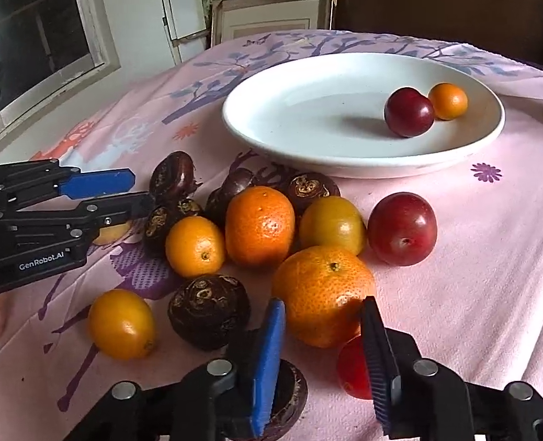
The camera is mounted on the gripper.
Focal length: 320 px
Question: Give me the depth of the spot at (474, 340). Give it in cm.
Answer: 12.3 centimetres

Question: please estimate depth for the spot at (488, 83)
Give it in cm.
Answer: 32.6 centimetres

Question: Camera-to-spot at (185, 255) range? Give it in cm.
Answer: 17.0 centimetres

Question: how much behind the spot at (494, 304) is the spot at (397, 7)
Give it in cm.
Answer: 79.0 centimetres

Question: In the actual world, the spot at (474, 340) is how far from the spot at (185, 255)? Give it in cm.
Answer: 15.4 centimetres

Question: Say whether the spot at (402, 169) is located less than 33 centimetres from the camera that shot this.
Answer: Yes

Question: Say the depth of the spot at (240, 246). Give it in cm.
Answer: 16.5 centimetres

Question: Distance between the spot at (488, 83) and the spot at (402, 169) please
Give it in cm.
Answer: 29.0 centimetres

